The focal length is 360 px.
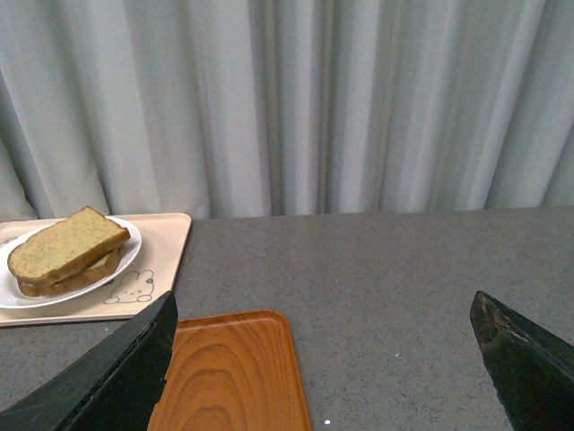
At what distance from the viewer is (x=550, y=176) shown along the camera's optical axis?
71.6 centimetres

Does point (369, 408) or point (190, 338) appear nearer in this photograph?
point (369, 408)

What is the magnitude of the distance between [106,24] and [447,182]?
67.0 centimetres

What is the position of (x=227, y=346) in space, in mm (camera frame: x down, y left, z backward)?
(154, 73, -435)

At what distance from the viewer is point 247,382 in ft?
1.282

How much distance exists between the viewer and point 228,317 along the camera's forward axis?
0.468 metres

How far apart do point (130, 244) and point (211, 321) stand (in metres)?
0.221

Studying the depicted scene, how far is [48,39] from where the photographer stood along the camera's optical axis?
53.4 cm

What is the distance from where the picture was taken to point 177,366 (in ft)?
1.350

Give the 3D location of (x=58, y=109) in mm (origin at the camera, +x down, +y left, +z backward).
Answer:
(-180, 373, -578)

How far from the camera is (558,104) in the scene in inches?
25.25

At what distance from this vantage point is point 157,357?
0.283ft

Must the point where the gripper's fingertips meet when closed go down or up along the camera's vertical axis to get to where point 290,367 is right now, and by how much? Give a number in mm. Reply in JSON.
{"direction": "down", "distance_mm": 146}

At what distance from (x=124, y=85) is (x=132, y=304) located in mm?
343

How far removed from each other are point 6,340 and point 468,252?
689 mm

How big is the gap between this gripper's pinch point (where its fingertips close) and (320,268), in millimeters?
477

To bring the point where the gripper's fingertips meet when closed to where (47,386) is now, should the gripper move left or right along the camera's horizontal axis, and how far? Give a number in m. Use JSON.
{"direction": "left", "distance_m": 0.052}

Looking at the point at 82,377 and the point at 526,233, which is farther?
the point at 526,233

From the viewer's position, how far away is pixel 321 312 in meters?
0.486

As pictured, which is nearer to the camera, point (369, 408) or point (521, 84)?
point (369, 408)

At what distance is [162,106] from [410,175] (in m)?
0.477

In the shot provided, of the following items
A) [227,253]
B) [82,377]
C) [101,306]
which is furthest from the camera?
[227,253]

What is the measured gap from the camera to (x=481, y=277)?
0.544 m

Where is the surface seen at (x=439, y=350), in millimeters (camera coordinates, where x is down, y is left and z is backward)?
(158, -184, -428)

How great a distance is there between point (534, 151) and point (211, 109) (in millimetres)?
625

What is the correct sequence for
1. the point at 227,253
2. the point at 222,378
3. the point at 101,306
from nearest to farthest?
1. the point at 222,378
2. the point at 101,306
3. the point at 227,253

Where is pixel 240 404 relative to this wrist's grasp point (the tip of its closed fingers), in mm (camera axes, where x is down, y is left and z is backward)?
(169, 56, -268)
